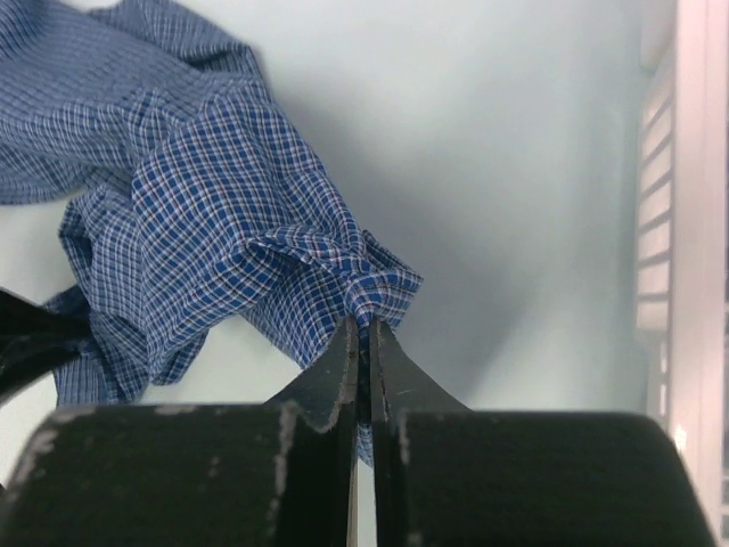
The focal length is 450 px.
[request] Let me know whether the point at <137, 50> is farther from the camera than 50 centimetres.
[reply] no
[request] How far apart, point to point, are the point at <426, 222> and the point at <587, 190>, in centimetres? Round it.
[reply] Somewhere around 11 centimetres.
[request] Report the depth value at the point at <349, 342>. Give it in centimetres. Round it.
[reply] 12 centimetres or so.
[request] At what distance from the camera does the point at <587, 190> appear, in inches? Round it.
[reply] About 12 inches from the camera.
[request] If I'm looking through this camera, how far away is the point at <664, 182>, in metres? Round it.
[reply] 0.23 metres.
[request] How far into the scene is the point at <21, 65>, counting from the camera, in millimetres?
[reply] Roughly 368 millimetres from the viewpoint.
